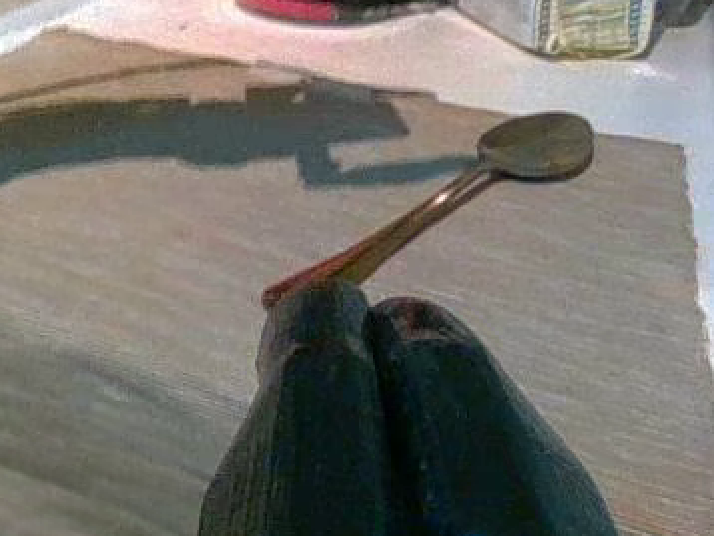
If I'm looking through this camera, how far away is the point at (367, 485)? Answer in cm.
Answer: 6
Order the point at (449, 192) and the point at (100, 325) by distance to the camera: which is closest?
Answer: point at (100, 325)
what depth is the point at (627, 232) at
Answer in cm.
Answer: 29
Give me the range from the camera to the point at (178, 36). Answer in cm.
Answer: 45
